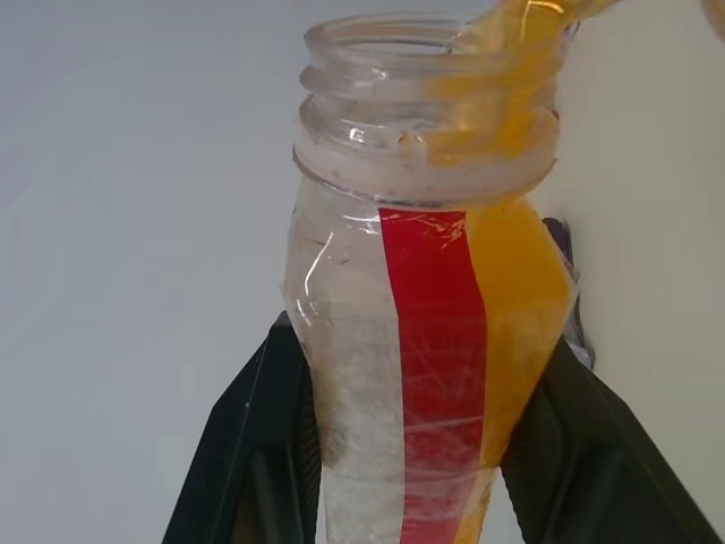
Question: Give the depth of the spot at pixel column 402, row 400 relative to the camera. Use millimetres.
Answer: Around 65 mm.

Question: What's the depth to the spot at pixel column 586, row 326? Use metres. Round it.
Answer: Roughly 0.40 m.

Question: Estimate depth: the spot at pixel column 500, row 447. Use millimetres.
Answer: 71 mm from the camera.

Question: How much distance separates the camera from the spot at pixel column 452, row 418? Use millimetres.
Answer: Maybe 66 mm.

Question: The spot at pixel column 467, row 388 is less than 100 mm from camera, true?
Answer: Yes

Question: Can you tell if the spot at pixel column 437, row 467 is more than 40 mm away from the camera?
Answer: Yes

